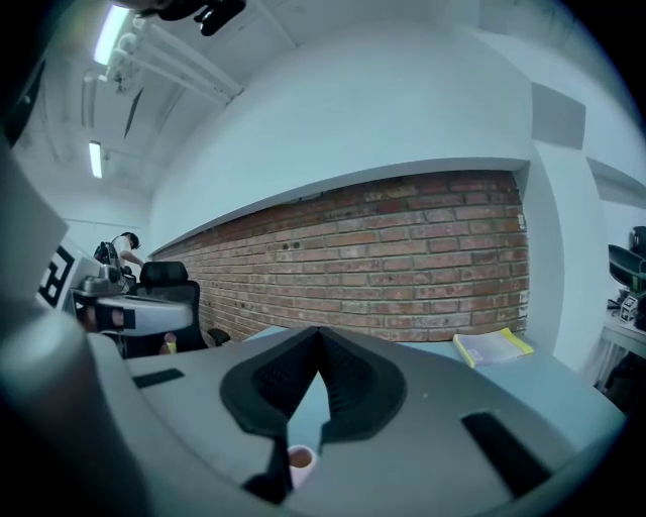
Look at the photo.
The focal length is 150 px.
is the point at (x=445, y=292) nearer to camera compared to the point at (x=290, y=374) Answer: no
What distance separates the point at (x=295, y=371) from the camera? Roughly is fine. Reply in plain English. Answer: 74 mm from the camera.
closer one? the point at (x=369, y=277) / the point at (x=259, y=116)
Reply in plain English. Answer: It looks like the point at (x=369, y=277) is nearer.
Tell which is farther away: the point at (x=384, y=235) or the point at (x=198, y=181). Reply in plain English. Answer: That's the point at (x=198, y=181).
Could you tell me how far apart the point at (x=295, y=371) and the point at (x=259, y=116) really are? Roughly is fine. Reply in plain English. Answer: Around 1273 mm.
